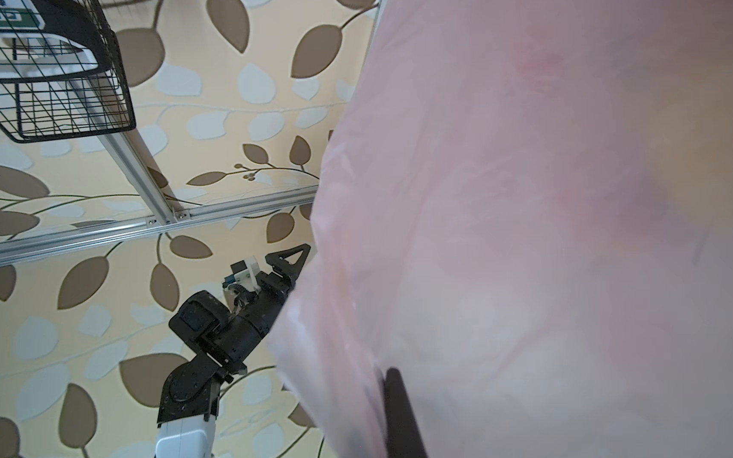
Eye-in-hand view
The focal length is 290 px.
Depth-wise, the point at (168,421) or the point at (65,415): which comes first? The point at (168,421).
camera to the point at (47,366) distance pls 0.604 m.
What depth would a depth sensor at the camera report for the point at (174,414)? 0.389 m.
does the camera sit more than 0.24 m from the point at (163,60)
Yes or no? Yes.
